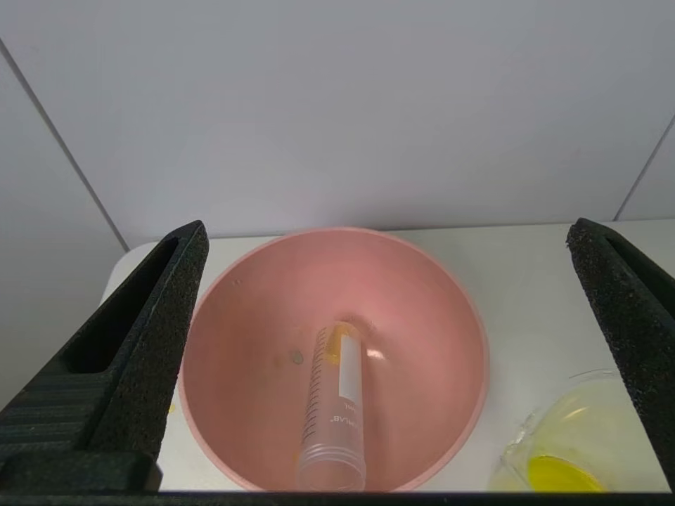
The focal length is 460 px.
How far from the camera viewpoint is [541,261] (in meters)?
0.351

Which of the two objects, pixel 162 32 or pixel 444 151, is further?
pixel 444 151

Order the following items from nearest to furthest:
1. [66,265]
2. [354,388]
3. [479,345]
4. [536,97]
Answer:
1. [479,345]
2. [354,388]
3. [536,97]
4. [66,265]

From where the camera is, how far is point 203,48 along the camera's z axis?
25.1 cm

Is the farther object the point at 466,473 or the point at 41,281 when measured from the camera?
the point at 41,281

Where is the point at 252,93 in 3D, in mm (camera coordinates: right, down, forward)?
(-51, -96, 273)

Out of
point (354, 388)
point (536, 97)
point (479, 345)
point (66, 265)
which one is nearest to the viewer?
point (479, 345)

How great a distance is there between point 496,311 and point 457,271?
0.042 m

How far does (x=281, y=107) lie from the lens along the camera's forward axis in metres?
0.281

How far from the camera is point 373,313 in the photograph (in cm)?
29.5

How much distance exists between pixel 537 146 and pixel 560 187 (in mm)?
50

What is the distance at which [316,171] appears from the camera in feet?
1.060

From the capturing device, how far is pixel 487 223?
37.2 cm

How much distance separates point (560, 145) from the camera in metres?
0.306

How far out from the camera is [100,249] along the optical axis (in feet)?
1.254

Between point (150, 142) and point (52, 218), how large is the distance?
118 mm

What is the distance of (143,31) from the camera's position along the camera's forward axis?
24.2cm

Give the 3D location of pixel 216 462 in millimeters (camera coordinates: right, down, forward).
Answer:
(-52, 89, 195)

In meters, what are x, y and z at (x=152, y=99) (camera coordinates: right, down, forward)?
(-0.111, -0.092, 0.274)

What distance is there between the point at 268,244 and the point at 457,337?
120 mm

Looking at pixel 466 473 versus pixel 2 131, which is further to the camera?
pixel 2 131

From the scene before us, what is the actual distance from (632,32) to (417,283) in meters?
0.184

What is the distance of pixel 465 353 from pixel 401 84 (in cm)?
15.9
